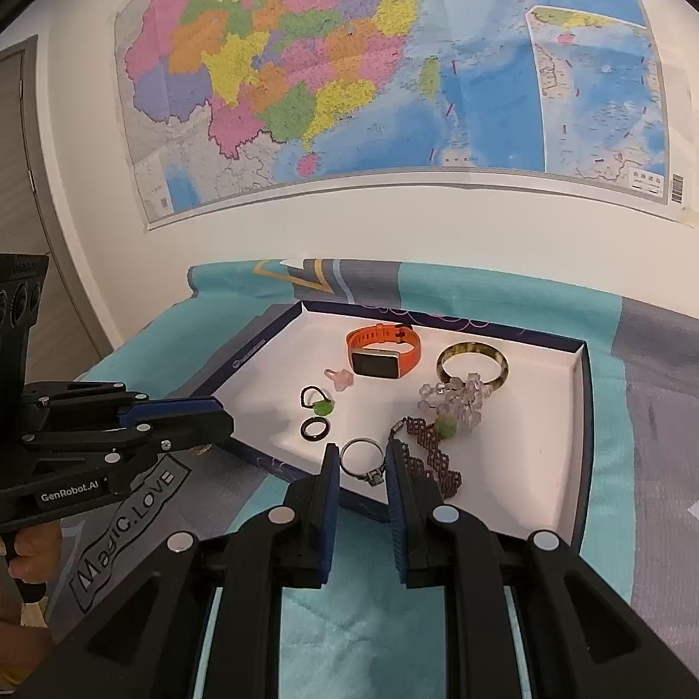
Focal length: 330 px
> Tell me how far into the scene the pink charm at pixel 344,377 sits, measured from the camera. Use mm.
Somewhere near 278 mm.
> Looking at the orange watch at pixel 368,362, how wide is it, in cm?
6.2 cm wide.
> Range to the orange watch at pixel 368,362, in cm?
Around 27.7 cm.
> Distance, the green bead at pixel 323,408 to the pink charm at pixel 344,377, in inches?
Roughly 1.4 in.
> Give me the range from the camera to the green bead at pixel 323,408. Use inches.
The camera is 10.1 in from the green bead at pixel 323,408.
